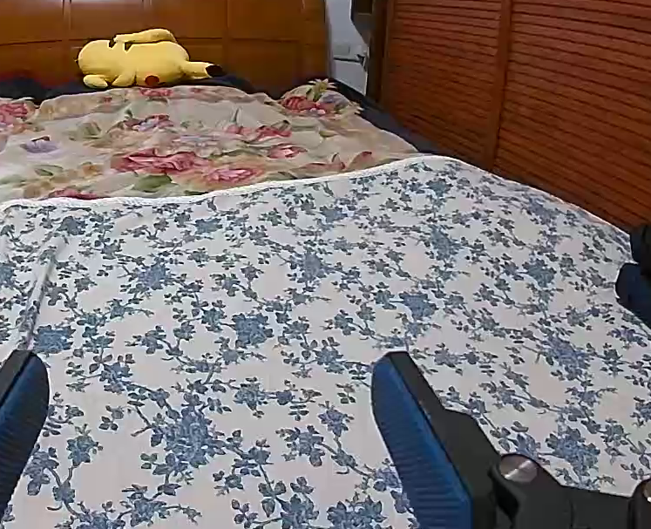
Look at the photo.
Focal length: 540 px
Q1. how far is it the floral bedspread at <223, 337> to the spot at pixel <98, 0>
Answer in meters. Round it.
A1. 1.73

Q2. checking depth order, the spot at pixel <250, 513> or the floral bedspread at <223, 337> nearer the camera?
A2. spot at pixel <250, 513>

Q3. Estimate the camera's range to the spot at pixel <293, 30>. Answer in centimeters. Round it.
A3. 205

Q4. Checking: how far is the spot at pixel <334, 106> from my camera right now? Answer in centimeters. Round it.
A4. 183

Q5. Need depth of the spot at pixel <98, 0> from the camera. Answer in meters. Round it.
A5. 1.72

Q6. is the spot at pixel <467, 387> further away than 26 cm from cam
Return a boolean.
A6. True

